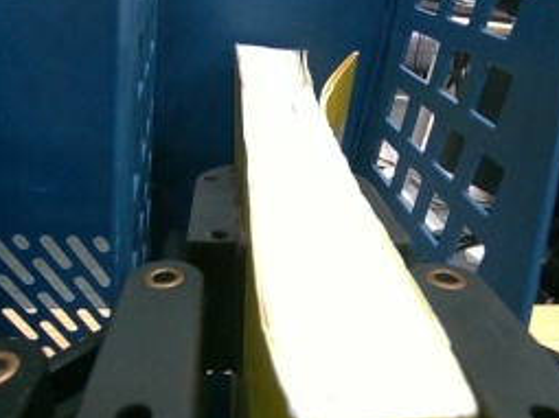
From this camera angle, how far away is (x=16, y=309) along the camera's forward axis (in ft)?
0.679

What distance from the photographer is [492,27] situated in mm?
121

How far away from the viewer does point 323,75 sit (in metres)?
0.178

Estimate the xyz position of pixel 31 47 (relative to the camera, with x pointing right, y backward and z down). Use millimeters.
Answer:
(-83, -153, -54)

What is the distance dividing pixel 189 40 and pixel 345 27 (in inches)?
2.17

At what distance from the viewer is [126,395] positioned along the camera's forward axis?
0.054m

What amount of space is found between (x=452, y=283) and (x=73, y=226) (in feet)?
0.517

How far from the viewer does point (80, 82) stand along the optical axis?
0.162 meters

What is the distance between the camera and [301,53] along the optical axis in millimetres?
171

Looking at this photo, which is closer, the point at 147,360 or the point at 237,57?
the point at 147,360

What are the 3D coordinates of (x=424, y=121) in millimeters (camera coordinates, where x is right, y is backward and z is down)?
(45, -153, -28)

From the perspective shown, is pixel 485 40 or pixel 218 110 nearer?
pixel 485 40

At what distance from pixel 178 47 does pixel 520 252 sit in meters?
0.128

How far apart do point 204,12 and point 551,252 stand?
63.91 inches

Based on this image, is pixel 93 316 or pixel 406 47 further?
pixel 93 316

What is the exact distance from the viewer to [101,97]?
166mm

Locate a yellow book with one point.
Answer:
(321, 281)

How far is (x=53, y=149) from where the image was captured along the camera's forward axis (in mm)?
172
